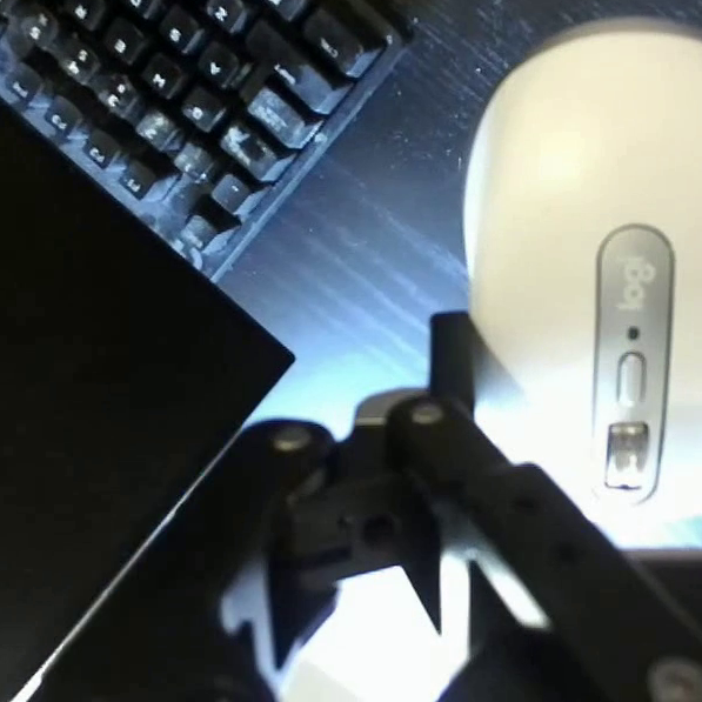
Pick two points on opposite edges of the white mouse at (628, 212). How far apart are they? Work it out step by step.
Physical span ≈ 9.0 cm
Edge pixels: (615, 21), (650, 515)
Span in the image = √((650 - 615)² + (515 - 21)²) = 495 px
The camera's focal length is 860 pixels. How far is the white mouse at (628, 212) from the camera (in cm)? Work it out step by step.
Distance = focal length × physical span / span in the image = 860 × 9.0 / 495 = 15.6 cm
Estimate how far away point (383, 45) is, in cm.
32.3
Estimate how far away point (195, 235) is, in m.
0.37
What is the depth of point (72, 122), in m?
0.35
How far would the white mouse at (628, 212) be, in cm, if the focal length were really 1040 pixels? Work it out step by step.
Distance = focal length × physical span / span in the image = 1040 × 9.0 / 495 = 18.9 cm
